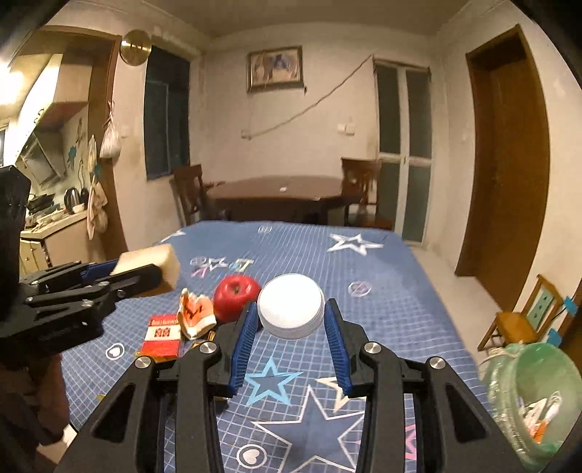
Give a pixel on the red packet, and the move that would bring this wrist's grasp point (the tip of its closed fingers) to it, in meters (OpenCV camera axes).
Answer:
[162, 337], offset (-0.164, 0.077, 0.106)

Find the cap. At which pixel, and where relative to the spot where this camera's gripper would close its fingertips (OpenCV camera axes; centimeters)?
[291, 306], offset (-0.1, -0.4, -0.9)

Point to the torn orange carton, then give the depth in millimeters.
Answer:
[195, 315], 293 millimeters

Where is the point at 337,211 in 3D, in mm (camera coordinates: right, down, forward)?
(475, -378, 2246)

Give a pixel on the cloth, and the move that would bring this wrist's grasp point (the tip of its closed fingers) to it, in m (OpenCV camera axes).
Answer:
(400, 291), offset (0.192, 0.040, 0.225)

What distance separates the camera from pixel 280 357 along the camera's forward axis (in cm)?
24.5

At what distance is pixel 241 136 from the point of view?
214.6cm

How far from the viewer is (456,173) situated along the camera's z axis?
5.629 feet

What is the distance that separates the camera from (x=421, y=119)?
1.821 m

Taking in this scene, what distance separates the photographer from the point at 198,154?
2229 mm

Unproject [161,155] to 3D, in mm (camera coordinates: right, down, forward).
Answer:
(-1178, -847, 1667)

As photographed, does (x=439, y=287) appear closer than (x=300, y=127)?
Yes

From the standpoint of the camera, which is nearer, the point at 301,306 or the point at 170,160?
the point at 301,306

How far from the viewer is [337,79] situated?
69.46 inches

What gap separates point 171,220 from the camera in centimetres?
184.6

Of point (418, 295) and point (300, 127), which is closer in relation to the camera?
point (418, 295)

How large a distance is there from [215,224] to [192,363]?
73.6 centimetres

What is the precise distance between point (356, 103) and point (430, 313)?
2242mm

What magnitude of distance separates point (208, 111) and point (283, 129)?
3.016 ft

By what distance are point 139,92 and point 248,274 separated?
5.995ft

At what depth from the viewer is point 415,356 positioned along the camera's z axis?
0.727 ft

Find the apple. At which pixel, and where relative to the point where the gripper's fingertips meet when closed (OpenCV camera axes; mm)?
(236, 297), offset (-69, 27, 146)

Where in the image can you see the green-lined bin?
[538,393]
